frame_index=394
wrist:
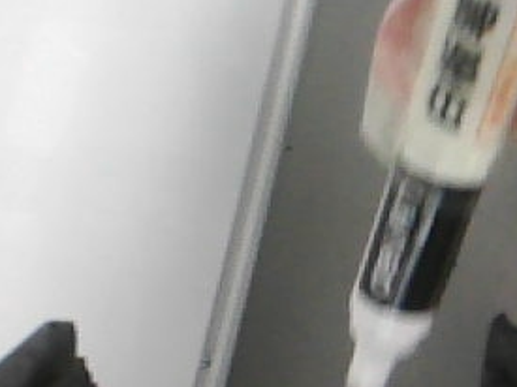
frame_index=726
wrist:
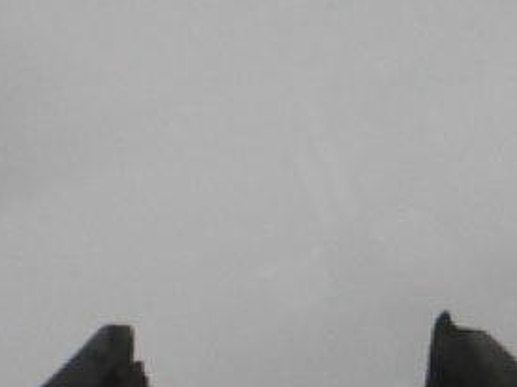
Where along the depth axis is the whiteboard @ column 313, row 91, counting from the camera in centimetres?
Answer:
The depth is 37.0 centimeters.
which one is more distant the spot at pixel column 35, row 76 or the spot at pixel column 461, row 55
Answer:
The spot at pixel column 461, row 55, it's more distant.
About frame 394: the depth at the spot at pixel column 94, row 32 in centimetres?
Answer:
About 35.7 centimeters from the camera.
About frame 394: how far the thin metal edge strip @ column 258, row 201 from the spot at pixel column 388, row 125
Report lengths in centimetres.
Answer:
Best guess: 27.2 centimeters.
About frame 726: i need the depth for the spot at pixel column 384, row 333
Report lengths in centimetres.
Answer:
Looks like 42.3 centimeters.
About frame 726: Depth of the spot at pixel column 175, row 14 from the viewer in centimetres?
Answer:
Around 34.2 centimeters.
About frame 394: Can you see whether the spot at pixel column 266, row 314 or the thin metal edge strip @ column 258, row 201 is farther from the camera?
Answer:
The spot at pixel column 266, row 314, by depth.
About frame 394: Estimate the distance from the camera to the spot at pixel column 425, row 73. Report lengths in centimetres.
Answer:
The spot at pixel column 425, row 73 sits about 13.8 centimeters away.
